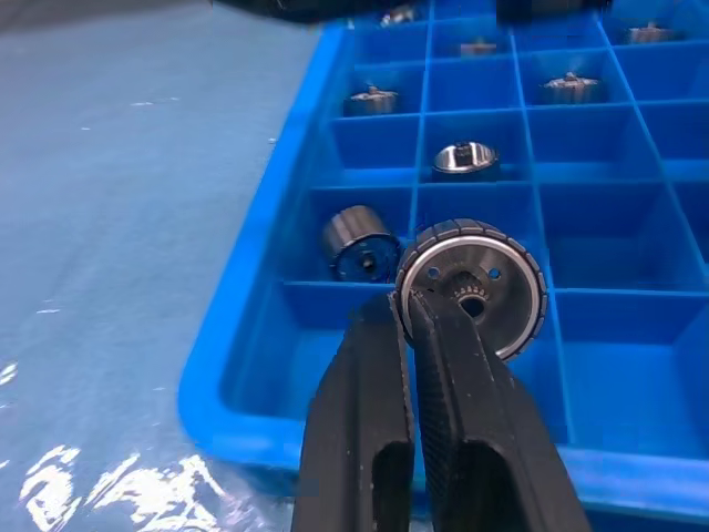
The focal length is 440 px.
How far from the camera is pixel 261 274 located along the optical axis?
0.512 ft

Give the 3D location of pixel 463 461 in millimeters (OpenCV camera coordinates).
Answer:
(15, 27, 61)

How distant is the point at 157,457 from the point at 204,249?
0.378 feet

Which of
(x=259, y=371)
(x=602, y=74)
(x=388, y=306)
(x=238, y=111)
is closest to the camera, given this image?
(x=388, y=306)

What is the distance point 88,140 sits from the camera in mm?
349

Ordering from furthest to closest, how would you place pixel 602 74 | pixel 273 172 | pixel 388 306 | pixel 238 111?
pixel 238 111
pixel 602 74
pixel 273 172
pixel 388 306

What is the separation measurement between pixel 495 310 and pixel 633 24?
26.6cm

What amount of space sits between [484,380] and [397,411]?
15 millimetres

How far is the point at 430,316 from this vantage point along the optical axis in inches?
3.29

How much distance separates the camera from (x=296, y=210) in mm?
188

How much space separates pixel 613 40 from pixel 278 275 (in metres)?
0.261

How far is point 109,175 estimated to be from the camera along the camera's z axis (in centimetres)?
31.4

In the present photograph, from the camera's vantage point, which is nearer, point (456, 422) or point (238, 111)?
point (456, 422)

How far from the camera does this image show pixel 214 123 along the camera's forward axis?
33.2cm

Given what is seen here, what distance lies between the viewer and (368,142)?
0.235 m

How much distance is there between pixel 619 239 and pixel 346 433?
0.183 meters

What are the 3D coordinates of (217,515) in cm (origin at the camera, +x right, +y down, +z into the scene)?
(-5.1, 9.1, 15.8)

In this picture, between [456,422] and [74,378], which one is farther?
[74,378]

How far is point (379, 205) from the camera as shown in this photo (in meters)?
0.196

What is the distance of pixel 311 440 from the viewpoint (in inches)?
2.42

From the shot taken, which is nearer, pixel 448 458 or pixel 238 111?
pixel 448 458

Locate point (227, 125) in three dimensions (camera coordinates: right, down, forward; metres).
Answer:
(-0.098, -0.111, 0.328)

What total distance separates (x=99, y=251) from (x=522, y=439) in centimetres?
27.6
